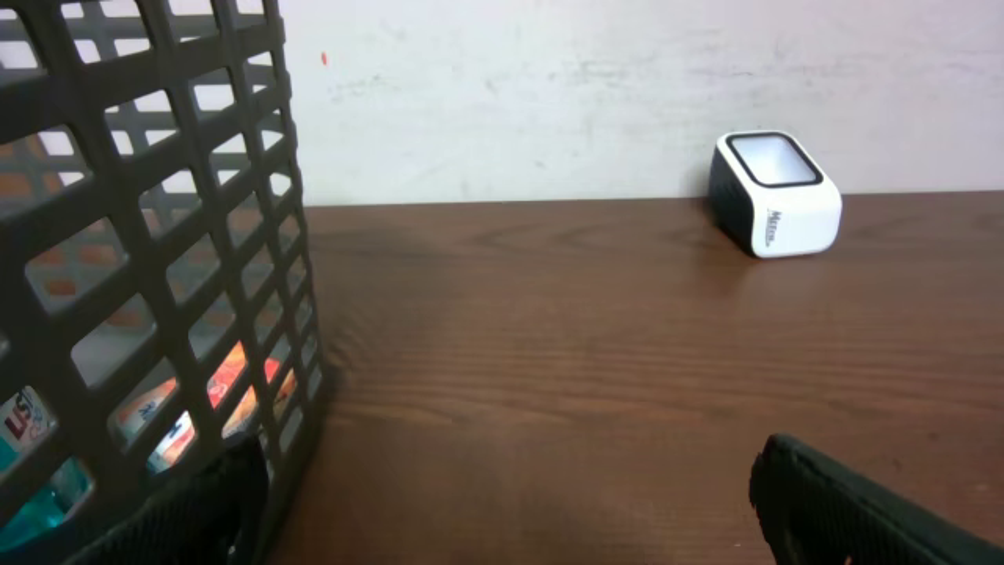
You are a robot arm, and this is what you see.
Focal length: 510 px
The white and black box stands 8cm high.
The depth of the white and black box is 46cm.
